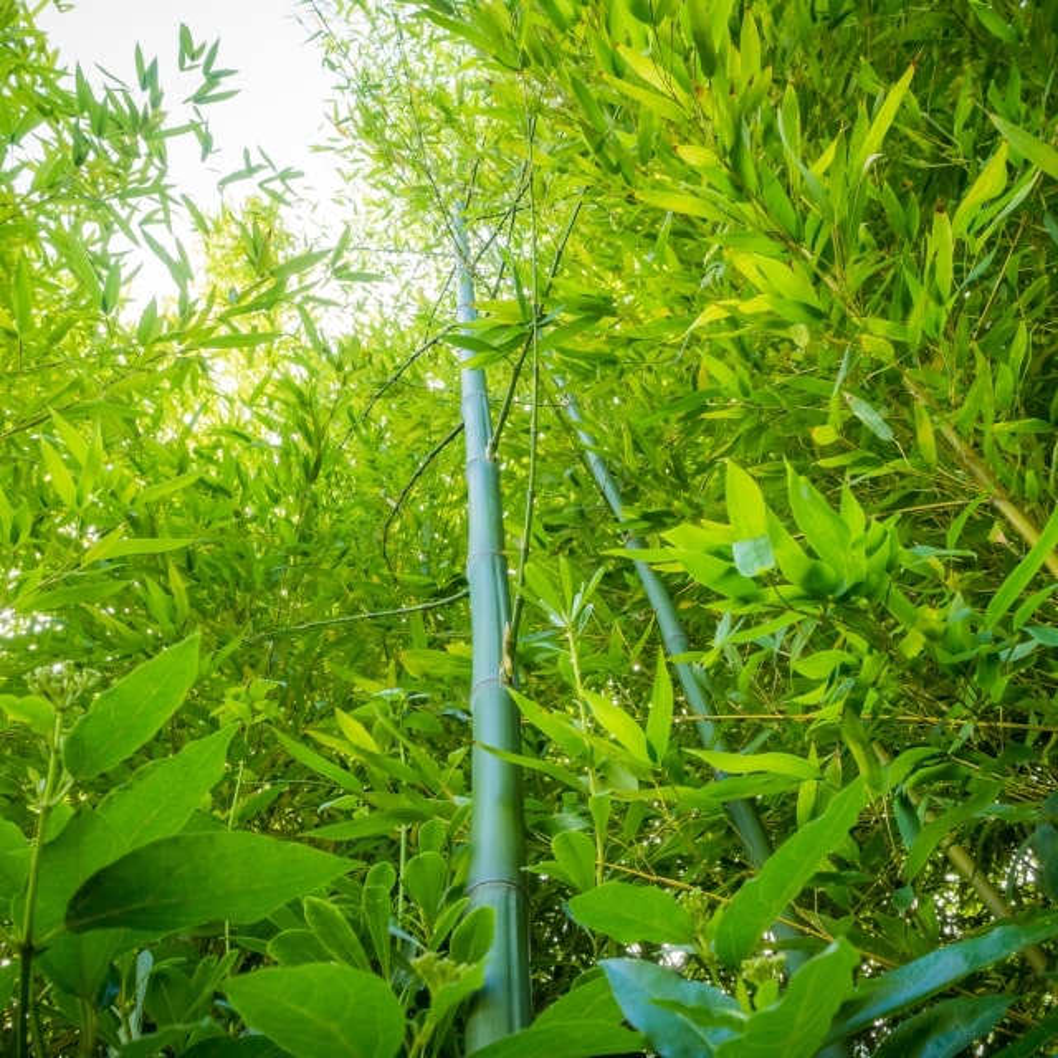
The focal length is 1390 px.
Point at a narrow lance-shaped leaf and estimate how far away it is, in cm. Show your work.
Position in the image: (786, 875)
Opposite edges: (718, 954), (863, 782)
Size in the image = sqrt((863 - 718)^2 + (954 - 782)^2) = 225 px
Actual size: about 11.4 cm
Distance = focal length * actual size / size in the image = 1390 * 11.4 / 225 = 70.4 cm
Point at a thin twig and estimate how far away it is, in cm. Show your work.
Position in the image: (359, 617)
Opposite edges: (247, 638), (468, 594)
Size in the image = sqrt((468 - 247)^2 + (638 - 594)^2) = 225 px
Actual size: about 25.0 cm
Distance = focal length * actual size / size in the image = 1390 * 25.0 / 225 = 154.4 cm
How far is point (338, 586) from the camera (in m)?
1.95
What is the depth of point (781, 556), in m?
0.94
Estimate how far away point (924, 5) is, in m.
1.61
